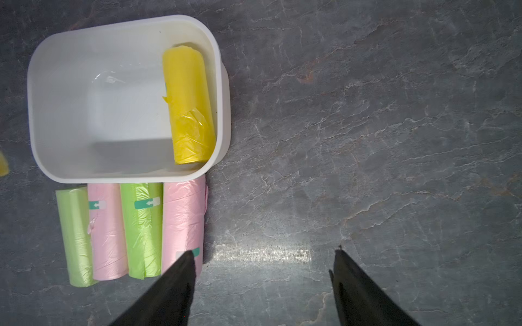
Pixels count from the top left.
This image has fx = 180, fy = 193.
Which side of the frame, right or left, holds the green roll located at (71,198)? left
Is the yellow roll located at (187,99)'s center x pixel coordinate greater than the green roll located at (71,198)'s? yes
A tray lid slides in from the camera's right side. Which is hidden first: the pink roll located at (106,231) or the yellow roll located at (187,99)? the yellow roll
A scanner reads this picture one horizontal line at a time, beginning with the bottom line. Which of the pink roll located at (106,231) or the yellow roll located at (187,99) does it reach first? the pink roll
